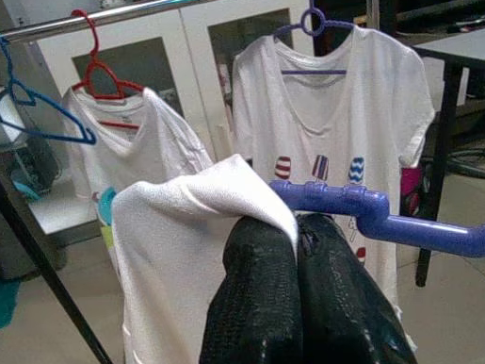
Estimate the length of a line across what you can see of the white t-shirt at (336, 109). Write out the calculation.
Actual size ≈ 34.2 cm
Edge pixels: (234, 83), (424, 132)
Apparent size = √((424 − 234)² + (132 − 83)²) = 196 px
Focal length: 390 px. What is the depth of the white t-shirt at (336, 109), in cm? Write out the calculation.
Distance = focal length × actual size ÷ apparent size = 390 × 34.2 ÷ 196 = 68.1 cm
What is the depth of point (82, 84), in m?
0.610
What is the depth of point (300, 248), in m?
0.077
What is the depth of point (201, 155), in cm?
56.8
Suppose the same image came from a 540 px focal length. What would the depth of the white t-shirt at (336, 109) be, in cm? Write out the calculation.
Distance = focal length × actual size ÷ apparent size = 540 × 34.2 ÷ 196 = 94.2 cm
